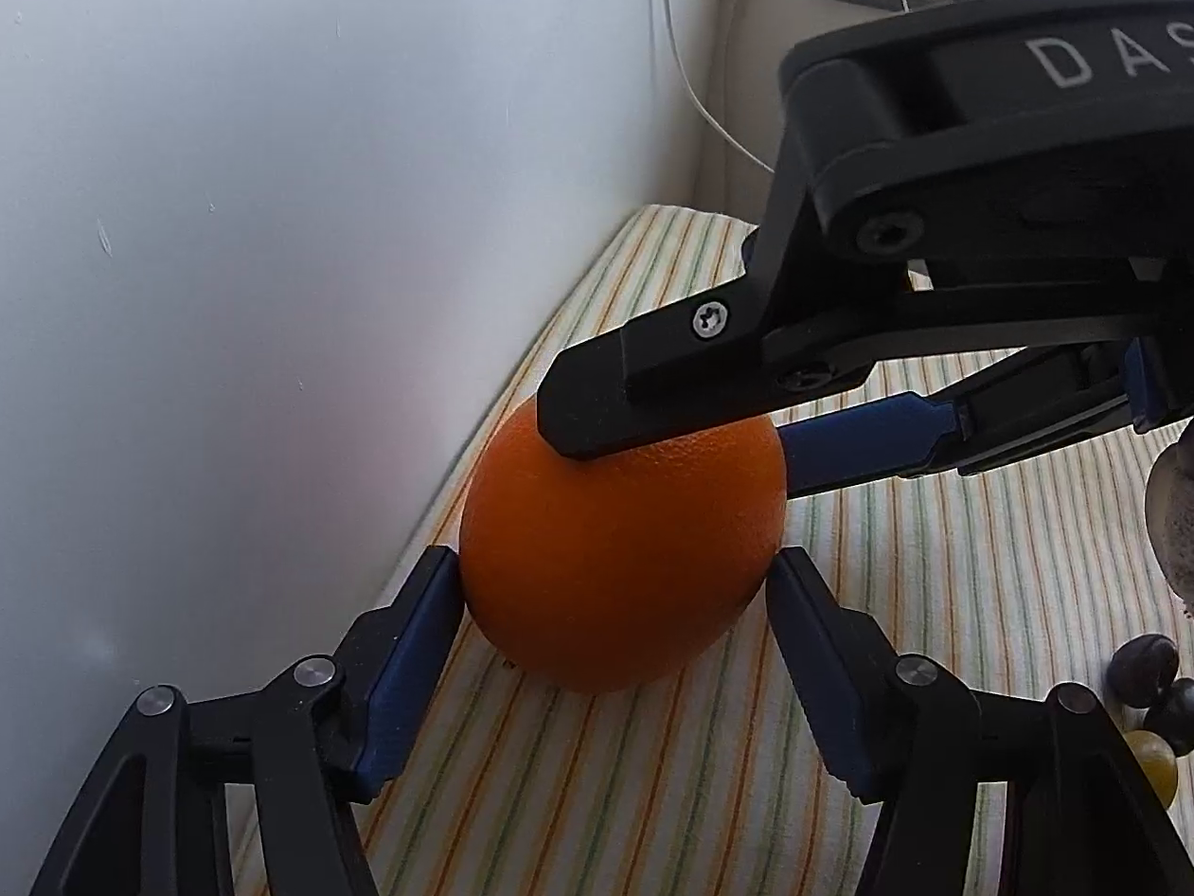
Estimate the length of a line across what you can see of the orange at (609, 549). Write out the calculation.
Physical size ≈ 6.0 cm
Opposite edges: (458, 538), (769, 562)
Apparent size = sqrt((769 - 458)^2 + (562 - 538)^2) = 312 px
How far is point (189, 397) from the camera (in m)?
0.072
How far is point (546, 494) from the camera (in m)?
0.099
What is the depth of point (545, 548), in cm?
9.8
